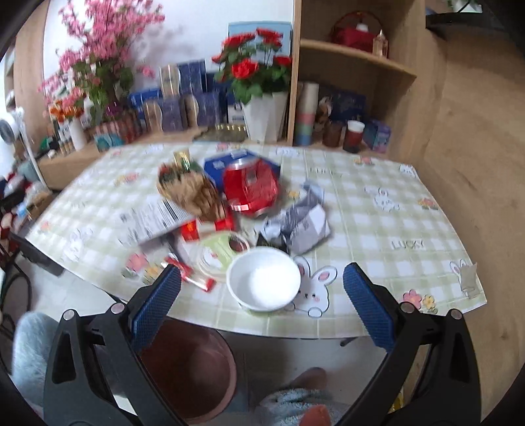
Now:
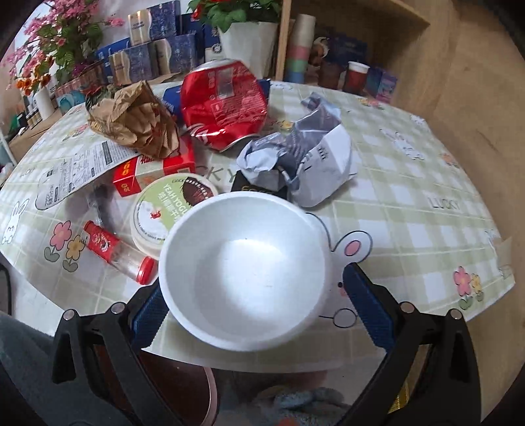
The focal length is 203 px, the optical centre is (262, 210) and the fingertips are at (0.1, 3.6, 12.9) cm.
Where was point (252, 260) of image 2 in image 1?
[265, 279]
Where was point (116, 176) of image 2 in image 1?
[183, 229]
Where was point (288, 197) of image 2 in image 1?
[288, 249]
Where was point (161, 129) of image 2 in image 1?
[214, 204]
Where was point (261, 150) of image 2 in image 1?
[272, 225]
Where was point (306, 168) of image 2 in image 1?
[296, 234]
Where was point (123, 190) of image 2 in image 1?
[187, 237]
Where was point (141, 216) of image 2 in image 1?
[206, 256]
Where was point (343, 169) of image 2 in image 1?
[319, 233]
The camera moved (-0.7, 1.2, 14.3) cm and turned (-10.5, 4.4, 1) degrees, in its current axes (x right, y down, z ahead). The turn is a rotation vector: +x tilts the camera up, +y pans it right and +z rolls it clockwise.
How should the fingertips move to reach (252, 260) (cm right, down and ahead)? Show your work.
Match in image 1: (265, 279)
Lens distortion: too large to triangulate
Depth by eye ≈ 12.7 cm
Right of the camera = (x - centre x) * depth / focal length = (252 - 262) * 12.7 / 203 = -0.6 cm
Down from the camera = (y - centre y) * depth / focal length = (260 - 210) * 12.7 / 203 = 3.1 cm
Offset = (right, down, depth) - fingertips = (-0.6, 3.1, 12.7) - (0.1, 3.6, 12.9) = (-0.7, -0.5, -0.2) cm
Between the fingers? yes
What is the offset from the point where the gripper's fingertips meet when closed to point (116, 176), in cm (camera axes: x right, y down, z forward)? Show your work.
Match in image 1: (183, 229)
Lens distortion: too large to triangulate
Depth by eye ≈ 16.3 cm
Right of the camera ≈ -14.8 cm
Down from the camera ≈ -3.4 cm
Offset = (right, down, depth) - fingertips = (-14.8, -3.4, 16.3) - (0.1, 3.6, 12.9) = (-14.9, -7.0, 3.4) cm
Between the fingers? no
